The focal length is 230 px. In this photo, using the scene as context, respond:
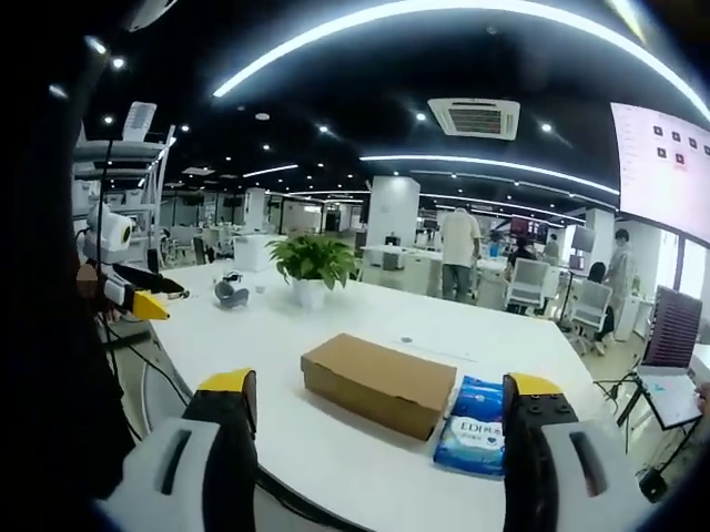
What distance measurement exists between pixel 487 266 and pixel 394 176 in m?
3.551

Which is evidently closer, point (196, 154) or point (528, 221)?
point (528, 221)

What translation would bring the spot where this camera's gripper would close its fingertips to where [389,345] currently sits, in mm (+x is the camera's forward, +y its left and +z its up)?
(593, -41, -183)

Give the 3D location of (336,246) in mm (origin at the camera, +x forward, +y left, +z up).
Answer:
(963, 154, 102)

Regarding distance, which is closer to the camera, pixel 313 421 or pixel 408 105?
pixel 313 421

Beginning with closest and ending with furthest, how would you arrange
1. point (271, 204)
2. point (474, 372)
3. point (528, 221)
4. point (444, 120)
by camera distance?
1. point (474, 372)
2. point (444, 120)
3. point (528, 221)
4. point (271, 204)

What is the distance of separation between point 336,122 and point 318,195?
2.723 m

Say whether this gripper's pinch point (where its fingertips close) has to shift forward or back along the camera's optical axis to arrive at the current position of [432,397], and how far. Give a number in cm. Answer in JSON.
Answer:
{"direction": "forward", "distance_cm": 22.8}

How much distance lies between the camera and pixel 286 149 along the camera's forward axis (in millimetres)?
3966

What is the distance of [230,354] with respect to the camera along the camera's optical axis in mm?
530

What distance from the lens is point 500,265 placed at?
339.9cm

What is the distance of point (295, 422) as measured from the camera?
357mm

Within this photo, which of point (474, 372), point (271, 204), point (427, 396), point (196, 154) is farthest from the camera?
point (271, 204)

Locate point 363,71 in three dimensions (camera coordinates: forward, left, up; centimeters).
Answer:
(169.6, 10.4, 199.6)

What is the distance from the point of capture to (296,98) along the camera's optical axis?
2.200 metres

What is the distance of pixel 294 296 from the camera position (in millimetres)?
1087

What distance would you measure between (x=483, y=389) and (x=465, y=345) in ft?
1.123

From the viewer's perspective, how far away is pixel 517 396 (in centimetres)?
7.9

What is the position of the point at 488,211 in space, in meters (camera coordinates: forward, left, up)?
(5.371, -2.962, 1.544)

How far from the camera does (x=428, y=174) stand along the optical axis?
5.346 meters

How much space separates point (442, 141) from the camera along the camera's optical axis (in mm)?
3258

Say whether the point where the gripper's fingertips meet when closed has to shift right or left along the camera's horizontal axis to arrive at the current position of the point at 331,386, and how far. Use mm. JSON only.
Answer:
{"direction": "left", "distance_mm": 97}

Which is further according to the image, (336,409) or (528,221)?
(528,221)

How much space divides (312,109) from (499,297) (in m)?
3.660

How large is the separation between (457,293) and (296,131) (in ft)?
11.599

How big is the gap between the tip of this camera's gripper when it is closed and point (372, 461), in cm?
30.8

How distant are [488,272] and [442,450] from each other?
10.299 ft
